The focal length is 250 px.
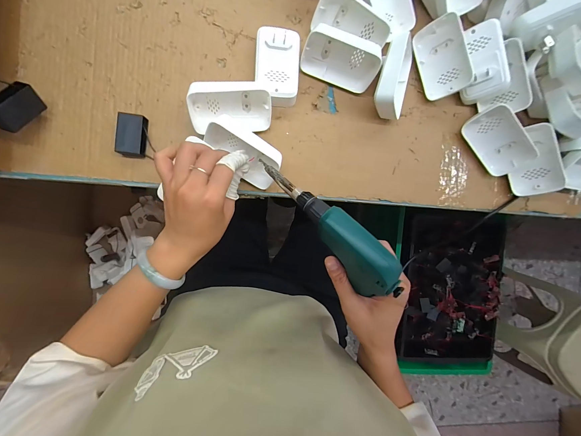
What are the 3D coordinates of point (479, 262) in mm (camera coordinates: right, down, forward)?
(668, 158, 895)

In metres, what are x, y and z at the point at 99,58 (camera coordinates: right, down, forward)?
(-0.238, -0.198, 0.316)

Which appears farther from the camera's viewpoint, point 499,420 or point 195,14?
point 499,420

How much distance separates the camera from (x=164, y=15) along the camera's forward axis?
0.325 metres

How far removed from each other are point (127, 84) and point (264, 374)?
0.369 metres

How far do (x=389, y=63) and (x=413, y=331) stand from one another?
0.862 metres

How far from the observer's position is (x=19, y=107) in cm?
27.2

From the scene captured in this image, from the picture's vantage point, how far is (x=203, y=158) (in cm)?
26.6

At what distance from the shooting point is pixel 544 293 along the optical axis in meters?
1.211

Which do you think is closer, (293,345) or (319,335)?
(293,345)

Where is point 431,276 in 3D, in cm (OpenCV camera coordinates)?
(48.0, 19.9, 86.5)

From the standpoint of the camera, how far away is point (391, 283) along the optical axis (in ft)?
0.744

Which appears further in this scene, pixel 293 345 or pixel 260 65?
pixel 260 65

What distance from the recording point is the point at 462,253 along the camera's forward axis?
0.840 metres

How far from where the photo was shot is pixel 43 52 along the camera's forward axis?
30.7 centimetres

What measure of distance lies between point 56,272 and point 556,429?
2444 mm

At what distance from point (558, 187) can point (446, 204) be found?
0.137m

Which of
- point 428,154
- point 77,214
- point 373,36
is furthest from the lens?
point 77,214

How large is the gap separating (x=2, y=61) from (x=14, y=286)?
72.7 centimetres

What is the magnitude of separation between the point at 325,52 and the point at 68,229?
1.027m

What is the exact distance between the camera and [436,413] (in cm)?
125.7

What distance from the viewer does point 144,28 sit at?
0.321 metres

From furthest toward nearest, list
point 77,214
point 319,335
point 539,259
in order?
point 539,259 → point 77,214 → point 319,335
